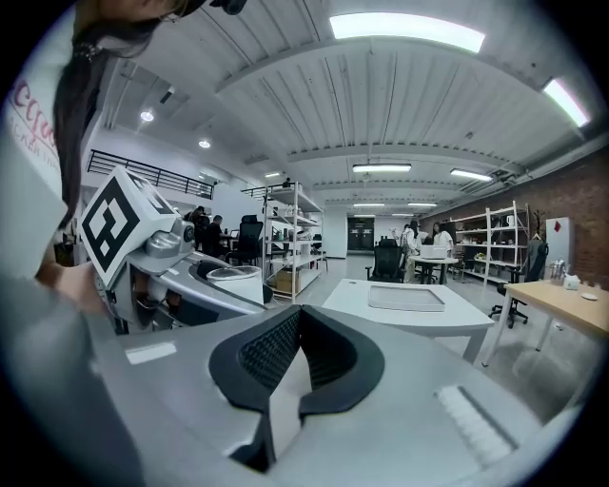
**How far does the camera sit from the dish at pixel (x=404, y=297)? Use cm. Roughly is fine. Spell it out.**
Sixty centimetres.

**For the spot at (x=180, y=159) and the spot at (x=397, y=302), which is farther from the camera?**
The spot at (x=180, y=159).

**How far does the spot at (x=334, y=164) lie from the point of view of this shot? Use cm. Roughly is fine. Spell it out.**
Two hundred ninety-two centimetres.

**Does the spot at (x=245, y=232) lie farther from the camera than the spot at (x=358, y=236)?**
No.

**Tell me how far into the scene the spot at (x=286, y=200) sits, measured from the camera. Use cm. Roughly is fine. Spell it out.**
Two hundred forty-four centimetres.

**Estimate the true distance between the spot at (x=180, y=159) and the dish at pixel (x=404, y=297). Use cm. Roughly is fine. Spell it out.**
Seven hundred eighty-three centimetres.

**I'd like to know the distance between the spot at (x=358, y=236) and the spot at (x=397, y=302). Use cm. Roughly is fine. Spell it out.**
Four hundred ninety-four centimetres.

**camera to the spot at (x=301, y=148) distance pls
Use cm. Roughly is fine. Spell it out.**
Two hundred thirty-nine centimetres.

